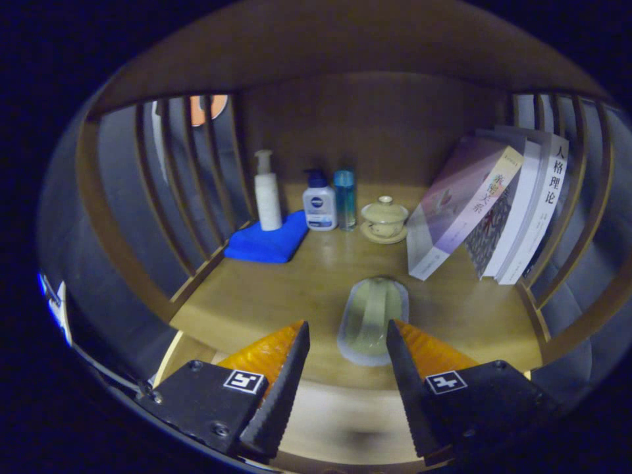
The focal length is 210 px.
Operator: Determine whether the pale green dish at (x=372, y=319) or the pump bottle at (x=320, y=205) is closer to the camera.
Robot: pale green dish
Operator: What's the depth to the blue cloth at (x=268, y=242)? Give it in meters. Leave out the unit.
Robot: 0.376
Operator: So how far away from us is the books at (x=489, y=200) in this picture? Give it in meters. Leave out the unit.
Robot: 0.175
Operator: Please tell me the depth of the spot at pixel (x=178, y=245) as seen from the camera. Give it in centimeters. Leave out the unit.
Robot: 28.7
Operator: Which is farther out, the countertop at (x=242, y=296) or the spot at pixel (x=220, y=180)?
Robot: spot at pixel (x=220, y=180)
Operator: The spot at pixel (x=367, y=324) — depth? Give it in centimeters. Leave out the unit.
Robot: 18.0
